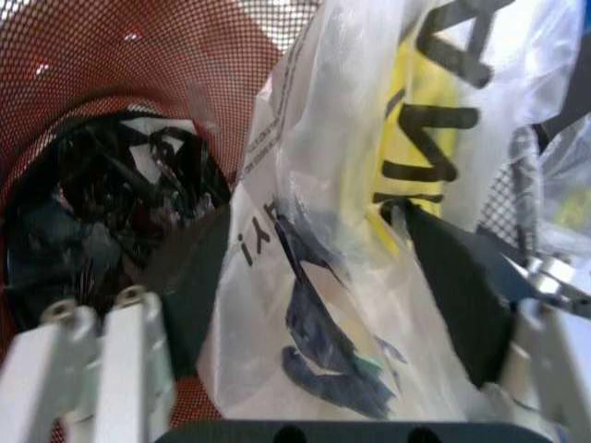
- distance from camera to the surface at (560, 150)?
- 579mm
